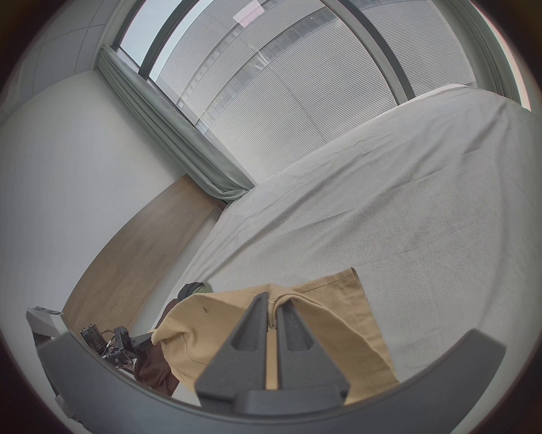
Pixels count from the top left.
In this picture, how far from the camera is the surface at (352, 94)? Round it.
27 in
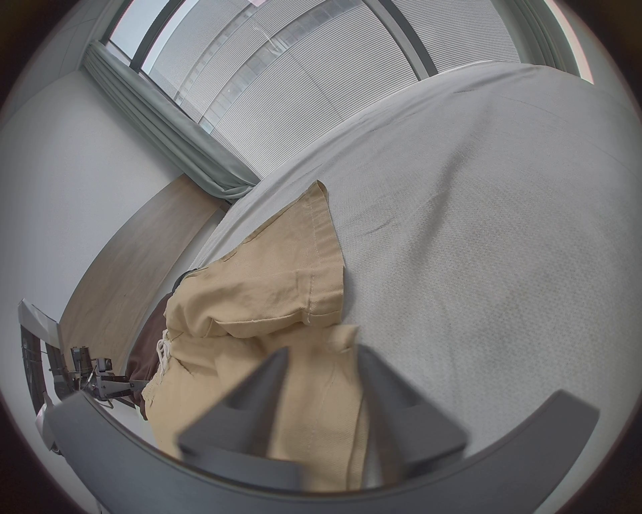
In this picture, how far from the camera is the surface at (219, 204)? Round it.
47 in
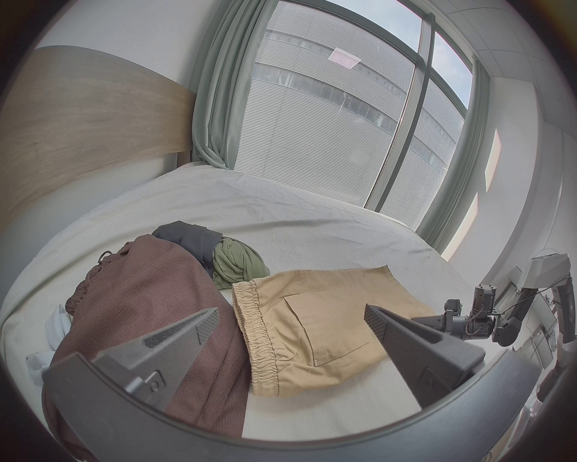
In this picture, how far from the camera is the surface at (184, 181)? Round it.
24 in
